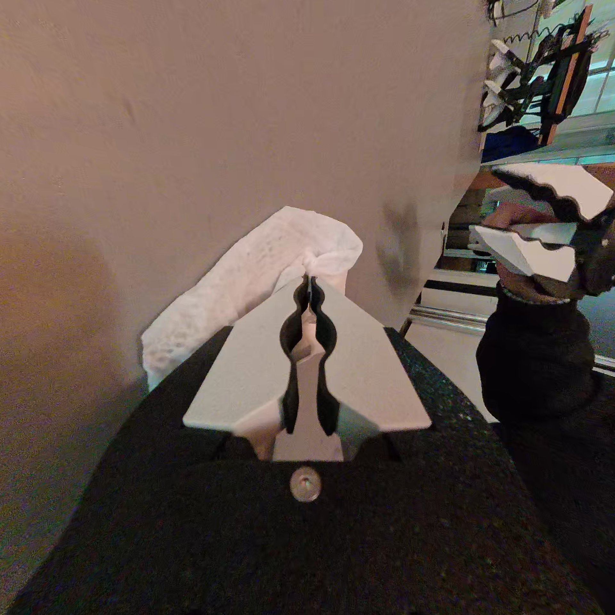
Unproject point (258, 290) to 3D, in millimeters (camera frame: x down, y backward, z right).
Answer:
(-8, -117, -22)

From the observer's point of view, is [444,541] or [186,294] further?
[186,294]

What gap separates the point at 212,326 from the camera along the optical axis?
98 mm

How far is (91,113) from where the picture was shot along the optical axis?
2.54 inches

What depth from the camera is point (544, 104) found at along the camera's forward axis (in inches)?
77.96

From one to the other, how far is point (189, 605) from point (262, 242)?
106mm

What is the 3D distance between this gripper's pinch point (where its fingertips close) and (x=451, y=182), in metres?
0.545

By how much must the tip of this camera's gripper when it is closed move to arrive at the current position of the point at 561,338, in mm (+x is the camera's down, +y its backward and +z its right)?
(50, -142, 291)

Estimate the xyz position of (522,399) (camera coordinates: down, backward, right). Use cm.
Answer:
(12.2, -34.3, 28.6)

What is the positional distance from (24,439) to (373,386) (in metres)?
0.091

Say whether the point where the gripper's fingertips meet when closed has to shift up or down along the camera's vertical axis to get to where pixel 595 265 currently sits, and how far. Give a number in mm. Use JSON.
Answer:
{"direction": "up", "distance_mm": 20}

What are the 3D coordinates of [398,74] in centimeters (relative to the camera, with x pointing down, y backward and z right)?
(-19.3, -21.4, 7.5)

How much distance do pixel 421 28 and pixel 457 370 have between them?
3363mm

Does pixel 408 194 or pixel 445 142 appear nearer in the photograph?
pixel 408 194

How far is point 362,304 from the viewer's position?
0.794 feet

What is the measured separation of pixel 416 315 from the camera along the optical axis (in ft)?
12.924

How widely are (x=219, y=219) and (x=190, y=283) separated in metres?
0.027

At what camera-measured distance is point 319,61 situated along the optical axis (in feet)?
0.431

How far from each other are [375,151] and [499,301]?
0.855 feet

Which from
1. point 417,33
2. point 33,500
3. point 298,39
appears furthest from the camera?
point 417,33

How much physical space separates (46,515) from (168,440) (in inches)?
1.92

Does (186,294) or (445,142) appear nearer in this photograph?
(186,294)

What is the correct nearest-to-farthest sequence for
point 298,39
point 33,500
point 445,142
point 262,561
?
point 262,561 < point 33,500 < point 298,39 < point 445,142

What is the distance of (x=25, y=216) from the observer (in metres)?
0.058

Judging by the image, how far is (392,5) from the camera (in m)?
0.184

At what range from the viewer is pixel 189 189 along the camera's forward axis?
0.088 meters

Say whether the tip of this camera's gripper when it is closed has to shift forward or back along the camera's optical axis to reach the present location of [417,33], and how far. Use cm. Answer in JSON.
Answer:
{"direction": "forward", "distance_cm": 7.8}
